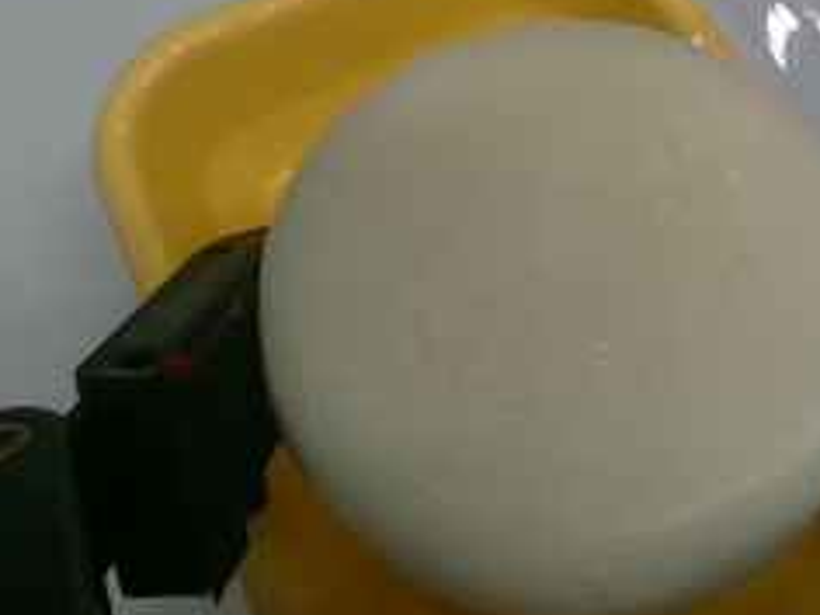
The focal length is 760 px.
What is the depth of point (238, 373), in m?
0.078
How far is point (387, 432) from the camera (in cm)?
6.6
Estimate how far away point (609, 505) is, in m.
0.062
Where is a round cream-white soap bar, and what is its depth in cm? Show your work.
Location: (578, 300)
Edges: (355, 103), (790, 538)
Size in the image = √((790 − 355)² + (538 − 103)²) = 615 px
Real size ≈ 5.9 cm
Distance from the camera = focal length × real size / size in the image = 760 × 5.9 / 615 = 7.3 cm
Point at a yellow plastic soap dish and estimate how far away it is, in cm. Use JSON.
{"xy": [231, 92], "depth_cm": 12.5}
